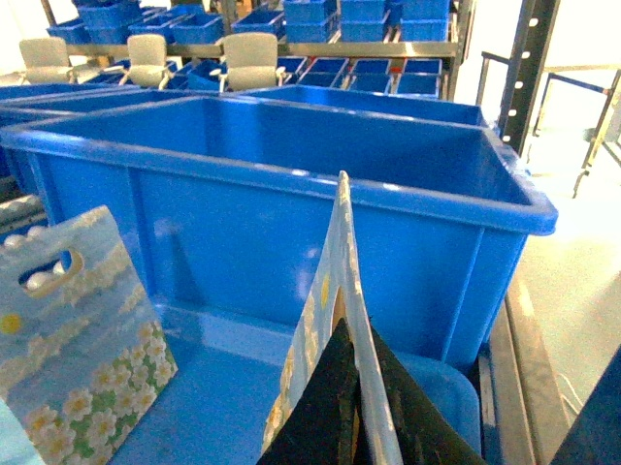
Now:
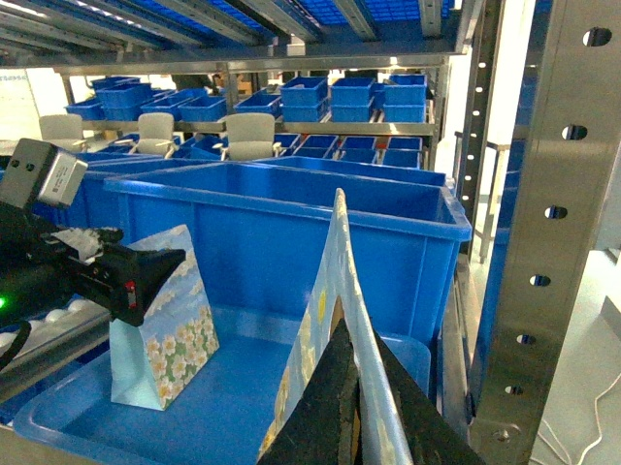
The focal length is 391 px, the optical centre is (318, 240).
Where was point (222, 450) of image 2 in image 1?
out of view
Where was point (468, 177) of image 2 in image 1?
[513, 112]
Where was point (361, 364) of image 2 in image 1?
on the gripper
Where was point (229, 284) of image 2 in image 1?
[192, 278]
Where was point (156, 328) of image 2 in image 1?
[49, 388]
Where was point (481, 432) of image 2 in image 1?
out of view
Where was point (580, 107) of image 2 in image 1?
out of view
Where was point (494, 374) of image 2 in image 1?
out of view
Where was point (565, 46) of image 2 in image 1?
out of view
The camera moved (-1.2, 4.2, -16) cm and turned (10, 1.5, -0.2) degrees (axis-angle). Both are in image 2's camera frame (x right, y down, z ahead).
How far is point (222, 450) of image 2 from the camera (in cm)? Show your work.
In image 1: out of view, so can't triangulate
Depth by eye ≈ 32.8 cm
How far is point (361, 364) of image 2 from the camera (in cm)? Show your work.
In image 1: it moves with the camera, so can't triangulate
Depth by eye ≈ 7.9 cm
